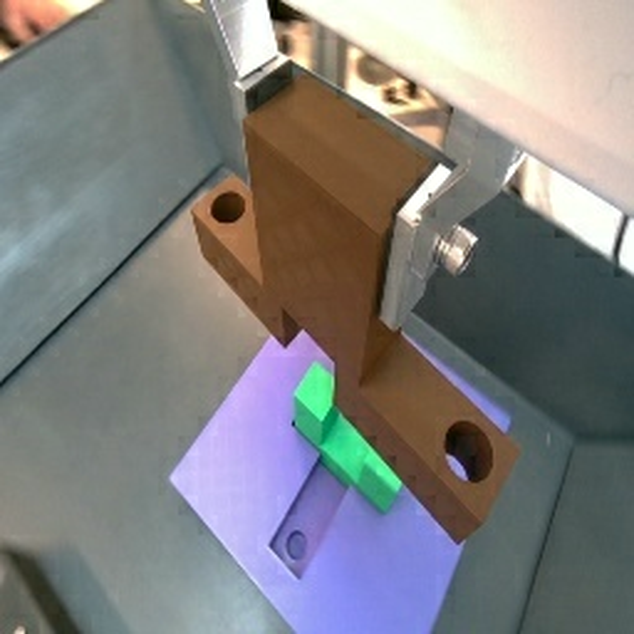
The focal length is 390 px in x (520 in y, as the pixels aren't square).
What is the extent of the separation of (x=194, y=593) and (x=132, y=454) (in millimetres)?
126

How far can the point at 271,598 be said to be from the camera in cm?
30.6

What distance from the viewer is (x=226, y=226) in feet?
0.68

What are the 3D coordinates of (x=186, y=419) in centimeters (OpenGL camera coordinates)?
(-13.4, -8.4, -42.1)

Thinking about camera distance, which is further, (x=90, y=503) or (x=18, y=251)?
(x=18, y=251)

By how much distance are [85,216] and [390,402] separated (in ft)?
1.50

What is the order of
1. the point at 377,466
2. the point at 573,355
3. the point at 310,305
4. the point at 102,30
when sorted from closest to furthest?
the point at 310,305 < the point at 377,466 < the point at 573,355 < the point at 102,30

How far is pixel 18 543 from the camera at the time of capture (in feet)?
1.21

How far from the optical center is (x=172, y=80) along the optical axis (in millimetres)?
522

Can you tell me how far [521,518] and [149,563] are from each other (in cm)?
36.5

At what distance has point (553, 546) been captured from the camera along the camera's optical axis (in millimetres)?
363

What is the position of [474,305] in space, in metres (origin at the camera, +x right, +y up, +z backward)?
(0.182, 0.009, -0.427)

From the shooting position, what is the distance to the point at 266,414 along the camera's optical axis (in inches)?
14.52

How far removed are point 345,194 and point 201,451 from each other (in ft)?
0.95

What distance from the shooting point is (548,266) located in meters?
0.36

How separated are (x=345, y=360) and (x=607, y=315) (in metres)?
0.30

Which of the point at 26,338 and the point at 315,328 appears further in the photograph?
the point at 26,338

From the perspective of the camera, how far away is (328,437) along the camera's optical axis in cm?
35.0

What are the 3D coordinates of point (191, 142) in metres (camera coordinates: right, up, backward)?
(-0.168, 0.186, -0.547)

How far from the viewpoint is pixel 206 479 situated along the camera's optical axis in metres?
0.34

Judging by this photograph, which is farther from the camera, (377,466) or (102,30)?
(102,30)

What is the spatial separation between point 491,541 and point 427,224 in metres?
0.36

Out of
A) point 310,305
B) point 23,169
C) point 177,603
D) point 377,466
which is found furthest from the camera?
point 23,169
